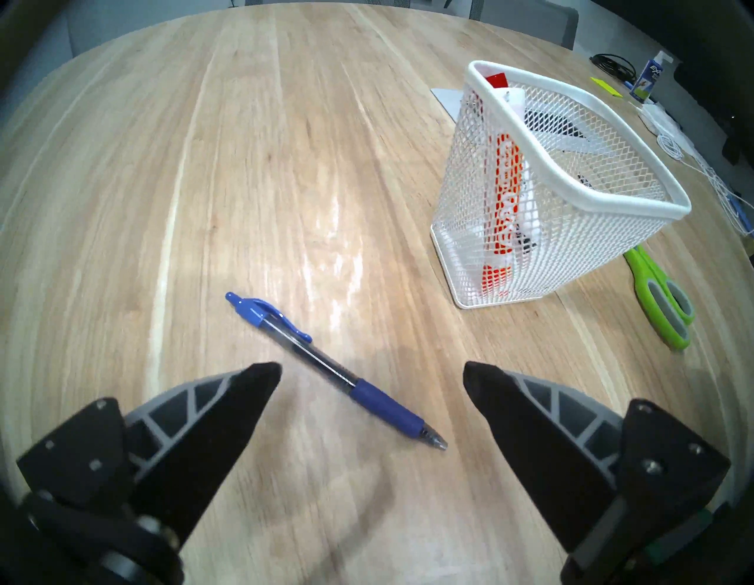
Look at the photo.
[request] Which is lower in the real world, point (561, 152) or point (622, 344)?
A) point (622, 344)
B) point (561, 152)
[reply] A) point (622, 344)
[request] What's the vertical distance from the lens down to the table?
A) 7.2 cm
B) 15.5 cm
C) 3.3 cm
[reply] B) 15.5 cm
